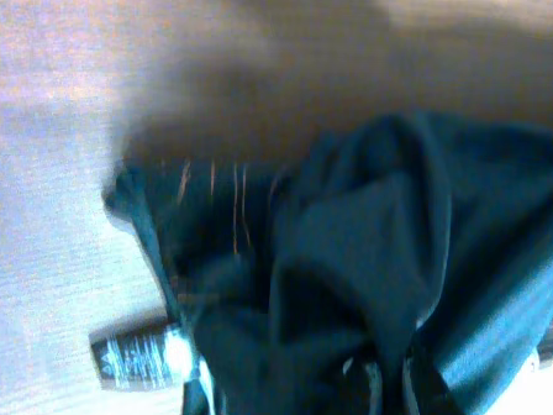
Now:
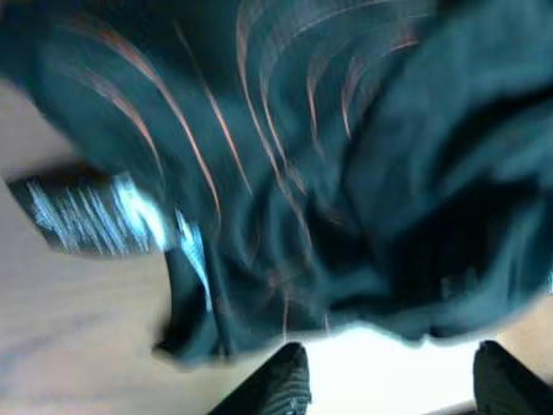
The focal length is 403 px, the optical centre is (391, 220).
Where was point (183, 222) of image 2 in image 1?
[203, 361]
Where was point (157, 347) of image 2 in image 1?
out of view
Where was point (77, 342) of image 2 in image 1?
out of view
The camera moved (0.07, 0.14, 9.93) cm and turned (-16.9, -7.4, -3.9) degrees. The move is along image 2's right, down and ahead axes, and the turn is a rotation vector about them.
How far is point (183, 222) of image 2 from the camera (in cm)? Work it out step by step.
In image 1: (203, 361)
Lens distortion: small
Corrected for the turn = (203, 361) rotated by (16.9, 7.4, 3.9) degrees = (267, 223)
Parallax in x = 267 - 183 = 84 px
Pixels from centre = 267 - 391 = -124 px
Depth = (focal length * move right - pixels from centre * move ahead) / parallax = (403 * 0.07 - (-124) * 9.93) / 84 = (28.21 - (-1231.32)) / 84 = 1259.53 / 84 = 15.0 cm
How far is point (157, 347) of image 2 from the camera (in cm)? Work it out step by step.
In image 1: out of view, so can't triangulate
Depth: about 19.8 cm
